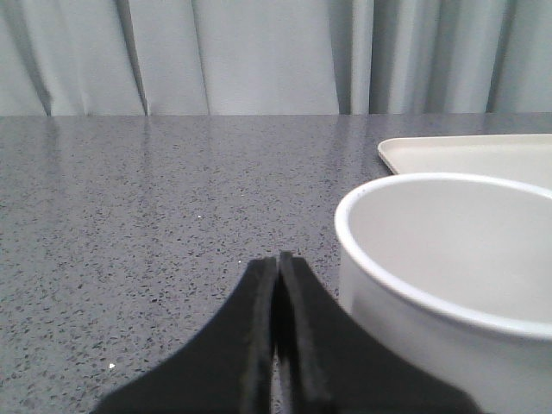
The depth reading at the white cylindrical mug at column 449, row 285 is 158 mm.
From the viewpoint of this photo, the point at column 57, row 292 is 240 mm away.
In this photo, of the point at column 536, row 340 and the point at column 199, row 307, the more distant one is the point at column 199, row 307.
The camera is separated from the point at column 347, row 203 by 146 mm.
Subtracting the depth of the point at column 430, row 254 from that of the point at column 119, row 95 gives 423 mm.
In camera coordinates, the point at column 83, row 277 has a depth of 254 mm.
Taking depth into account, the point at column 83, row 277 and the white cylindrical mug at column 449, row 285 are 204 mm apart.
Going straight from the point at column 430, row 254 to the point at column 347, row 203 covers 41 mm.
